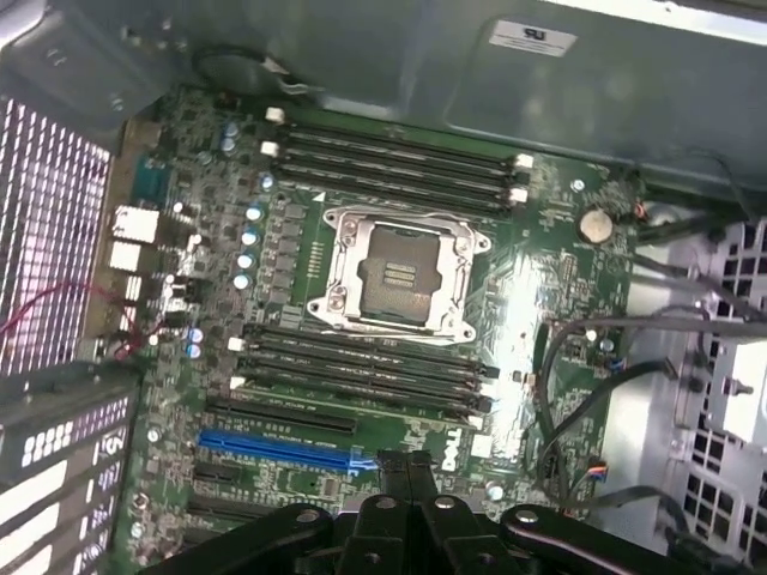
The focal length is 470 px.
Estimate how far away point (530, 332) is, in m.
0.29
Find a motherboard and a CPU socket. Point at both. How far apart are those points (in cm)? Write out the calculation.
Motherboard: at (350, 278), depth ~ 28.2 cm
CPU socket: at (400, 266), depth ~ 28.7 cm
Difference across the image ~ 3.1 cm
Depth difference = 28.7 - 28.2 = 0.5 cm
Straight-line distance = sqrt(difference across the image**2 + depth difference**2) = sqrt(3.1**2 + 0.5**2) = 3.1 cm
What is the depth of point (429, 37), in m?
0.20
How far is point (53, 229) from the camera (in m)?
0.21
